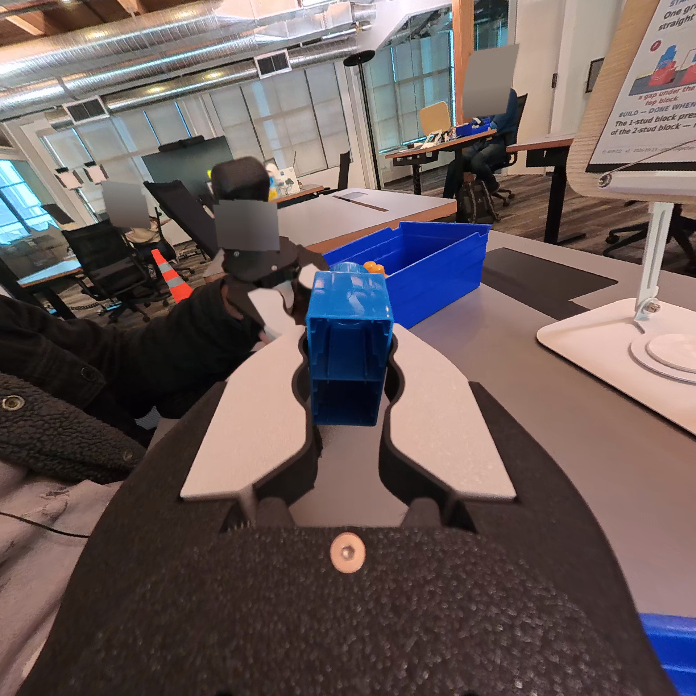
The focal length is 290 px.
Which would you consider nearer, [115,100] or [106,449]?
[106,449]

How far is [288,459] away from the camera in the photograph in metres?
0.069

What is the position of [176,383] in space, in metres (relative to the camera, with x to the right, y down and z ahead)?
(-0.234, 0.048, 0.399)

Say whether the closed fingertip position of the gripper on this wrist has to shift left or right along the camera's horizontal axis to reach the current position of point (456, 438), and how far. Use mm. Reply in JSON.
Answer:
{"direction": "right", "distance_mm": 28}

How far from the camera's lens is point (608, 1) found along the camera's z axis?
11.187 ft

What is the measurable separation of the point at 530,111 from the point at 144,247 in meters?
5.766

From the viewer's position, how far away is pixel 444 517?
65 mm

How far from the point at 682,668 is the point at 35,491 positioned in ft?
1.397

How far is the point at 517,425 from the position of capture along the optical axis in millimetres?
78

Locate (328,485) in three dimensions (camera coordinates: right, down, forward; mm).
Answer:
(-18, 127, 269)

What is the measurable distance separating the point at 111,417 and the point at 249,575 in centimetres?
40.5

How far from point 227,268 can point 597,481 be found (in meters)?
0.358

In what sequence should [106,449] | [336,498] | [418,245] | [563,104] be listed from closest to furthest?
[336,498]
[106,449]
[418,245]
[563,104]

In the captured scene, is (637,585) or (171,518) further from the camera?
(637,585)

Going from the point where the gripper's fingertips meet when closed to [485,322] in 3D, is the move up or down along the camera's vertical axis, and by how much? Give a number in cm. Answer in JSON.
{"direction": "up", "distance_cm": 2.8}

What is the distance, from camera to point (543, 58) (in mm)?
3942

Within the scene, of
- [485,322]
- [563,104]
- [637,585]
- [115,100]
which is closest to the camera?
[637,585]

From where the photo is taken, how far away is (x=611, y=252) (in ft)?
6.482

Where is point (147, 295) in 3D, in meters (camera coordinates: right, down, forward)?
(-2.346, -0.609, 3.420)

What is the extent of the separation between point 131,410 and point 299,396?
0.428 metres

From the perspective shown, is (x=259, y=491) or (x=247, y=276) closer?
(x=259, y=491)

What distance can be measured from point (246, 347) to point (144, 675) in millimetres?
386

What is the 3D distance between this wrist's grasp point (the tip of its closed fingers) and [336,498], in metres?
0.180

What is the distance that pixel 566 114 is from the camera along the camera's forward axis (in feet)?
12.938

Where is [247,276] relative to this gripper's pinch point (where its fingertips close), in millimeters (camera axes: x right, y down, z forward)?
(-95, -59, 132)

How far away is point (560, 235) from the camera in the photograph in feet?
7.974

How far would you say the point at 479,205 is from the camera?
122.18 inches
